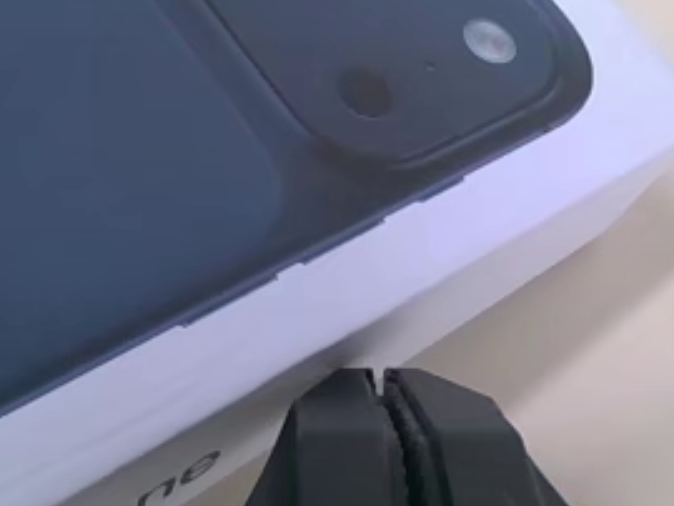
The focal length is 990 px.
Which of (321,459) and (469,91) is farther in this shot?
(469,91)

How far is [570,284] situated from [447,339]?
0.021m

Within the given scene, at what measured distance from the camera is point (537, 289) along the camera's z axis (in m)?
0.123

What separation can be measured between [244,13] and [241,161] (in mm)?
19

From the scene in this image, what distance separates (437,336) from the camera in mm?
112

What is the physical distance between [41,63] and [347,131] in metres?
0.032

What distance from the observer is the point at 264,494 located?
2.88 inches

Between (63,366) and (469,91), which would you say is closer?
(63,366)

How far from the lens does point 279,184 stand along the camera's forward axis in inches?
3.89

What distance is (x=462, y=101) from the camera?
0.113 meters

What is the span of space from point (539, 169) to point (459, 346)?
0.072 ft

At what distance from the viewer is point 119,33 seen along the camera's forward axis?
102 millimetres

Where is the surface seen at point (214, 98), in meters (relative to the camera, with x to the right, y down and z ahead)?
(-0.013, -0.016, 0.102)

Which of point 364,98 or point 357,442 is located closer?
point 357,442

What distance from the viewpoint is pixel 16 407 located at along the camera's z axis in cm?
8.0

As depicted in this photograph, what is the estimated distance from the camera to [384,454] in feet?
0.248

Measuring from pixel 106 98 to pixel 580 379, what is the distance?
0.219ft

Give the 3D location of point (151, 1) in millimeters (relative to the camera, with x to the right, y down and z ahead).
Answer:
(-20, -26, 106)

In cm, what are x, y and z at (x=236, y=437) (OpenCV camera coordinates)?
(-1.0, 1.8, 9.4)

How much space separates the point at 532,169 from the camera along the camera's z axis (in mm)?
112

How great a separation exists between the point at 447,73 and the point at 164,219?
1.55 inches
